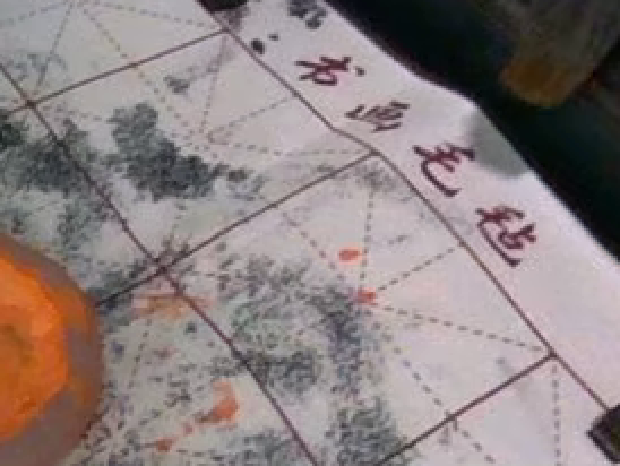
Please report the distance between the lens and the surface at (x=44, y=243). 0.313 m
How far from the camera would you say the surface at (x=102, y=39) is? 0.388 m
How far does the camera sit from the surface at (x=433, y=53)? 0.415 m
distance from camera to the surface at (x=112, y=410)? 0.274 m
